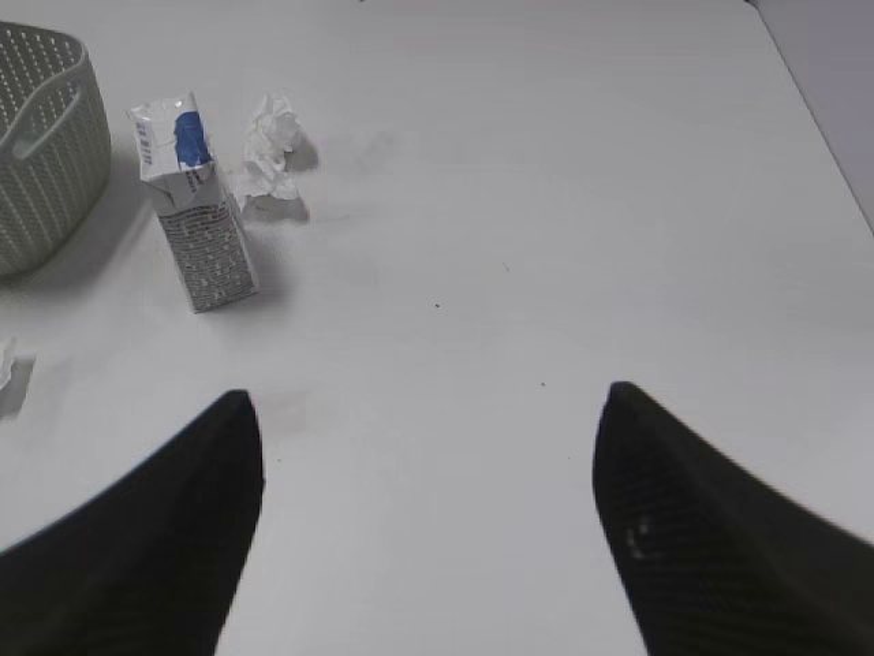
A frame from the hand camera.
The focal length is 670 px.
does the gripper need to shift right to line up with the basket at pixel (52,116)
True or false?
false
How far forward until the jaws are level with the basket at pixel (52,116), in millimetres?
301 millimetres
